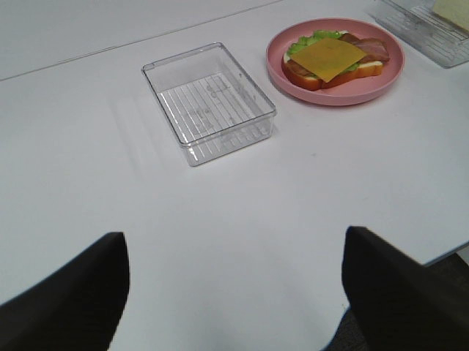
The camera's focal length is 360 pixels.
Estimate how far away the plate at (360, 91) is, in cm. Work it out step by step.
Real size ≈ 20.5 cm
Edges: (267, 62), (404, 62)
Size in pixels = 404 − 267 = 137 px
Depth = focal length × real size / size in pixels = 360 × 20.5 / 137 = 53.9 cm
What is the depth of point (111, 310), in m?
0.105
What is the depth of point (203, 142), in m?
0.448
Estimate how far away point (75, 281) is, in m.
0.086
